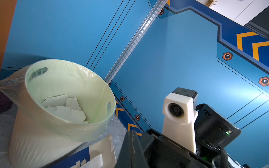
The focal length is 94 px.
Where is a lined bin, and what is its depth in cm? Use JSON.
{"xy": [69, 131], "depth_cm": 20.9}
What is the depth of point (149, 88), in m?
0.726
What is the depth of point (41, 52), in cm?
38.9
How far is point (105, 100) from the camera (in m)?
0.418
